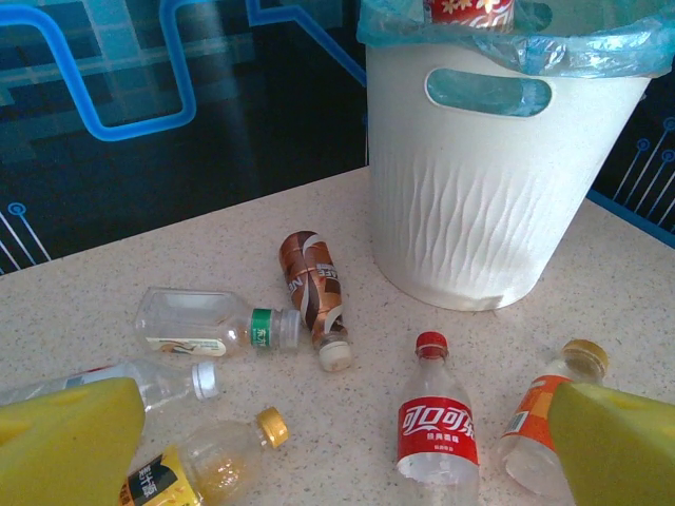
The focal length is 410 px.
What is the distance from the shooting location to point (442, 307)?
48.0cm

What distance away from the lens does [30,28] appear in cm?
41.2

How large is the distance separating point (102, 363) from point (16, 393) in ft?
0.308

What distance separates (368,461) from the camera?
356 mm

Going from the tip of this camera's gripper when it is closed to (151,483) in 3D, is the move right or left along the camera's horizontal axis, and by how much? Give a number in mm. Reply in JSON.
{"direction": "left", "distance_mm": 134}

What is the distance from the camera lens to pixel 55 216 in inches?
20.75

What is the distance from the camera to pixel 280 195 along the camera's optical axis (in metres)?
0.660

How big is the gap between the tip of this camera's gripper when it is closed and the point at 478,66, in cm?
26.8

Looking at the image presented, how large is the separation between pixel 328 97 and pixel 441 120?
327 mm

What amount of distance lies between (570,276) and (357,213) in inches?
11.75

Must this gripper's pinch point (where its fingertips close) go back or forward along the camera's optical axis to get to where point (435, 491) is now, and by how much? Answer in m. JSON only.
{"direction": "forward", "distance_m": 0.215}

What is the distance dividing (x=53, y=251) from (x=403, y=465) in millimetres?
524

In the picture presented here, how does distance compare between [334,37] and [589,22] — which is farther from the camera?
[334,37]

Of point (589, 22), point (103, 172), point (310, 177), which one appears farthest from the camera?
point (310, 177)

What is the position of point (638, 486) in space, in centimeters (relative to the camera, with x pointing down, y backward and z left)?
(3.8, -6.6, -4.9)

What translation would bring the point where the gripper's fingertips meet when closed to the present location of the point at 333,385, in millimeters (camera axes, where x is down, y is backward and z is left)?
(99, -317, 5)

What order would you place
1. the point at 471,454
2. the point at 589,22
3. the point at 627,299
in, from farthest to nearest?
the point at 627,299 > the point at 589,22 > the point at 471,454

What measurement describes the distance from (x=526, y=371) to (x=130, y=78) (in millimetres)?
549

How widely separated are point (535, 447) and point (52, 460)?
324 mm

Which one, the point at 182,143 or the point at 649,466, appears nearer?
the point at 649,466

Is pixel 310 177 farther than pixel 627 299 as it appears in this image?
Yes

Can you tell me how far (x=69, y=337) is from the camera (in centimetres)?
46.0

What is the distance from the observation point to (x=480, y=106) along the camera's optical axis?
0.305 m

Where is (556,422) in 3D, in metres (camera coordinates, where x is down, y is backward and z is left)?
(0.038, -0.090, -0.049)

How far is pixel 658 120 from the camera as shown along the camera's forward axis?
55.9 cm

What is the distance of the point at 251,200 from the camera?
0.652 m

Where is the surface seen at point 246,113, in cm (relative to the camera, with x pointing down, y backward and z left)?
(-19.3, -56.8, 12.6)
